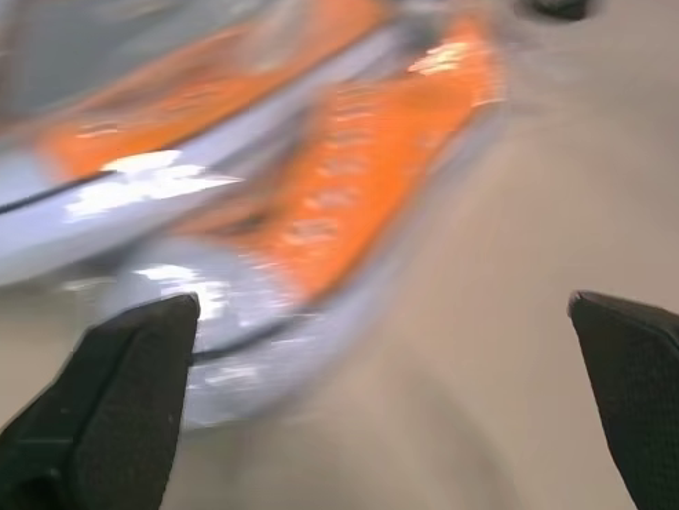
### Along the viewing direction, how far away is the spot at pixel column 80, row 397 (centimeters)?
The camera is 6.3 cm from the spot at pixel column 80, row 397.

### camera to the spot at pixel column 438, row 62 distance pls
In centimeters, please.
The camera is 27.4 cm from the spot at pixel column 438, row 62.

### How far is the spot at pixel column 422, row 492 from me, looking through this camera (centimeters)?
That's 16.3 cm.

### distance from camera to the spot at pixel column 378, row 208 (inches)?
Approximately 8.2 in.

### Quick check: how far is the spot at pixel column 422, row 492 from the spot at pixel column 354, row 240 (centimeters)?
Roughly 8.8 cm in a straight line.

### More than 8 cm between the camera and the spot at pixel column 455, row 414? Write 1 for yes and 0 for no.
1

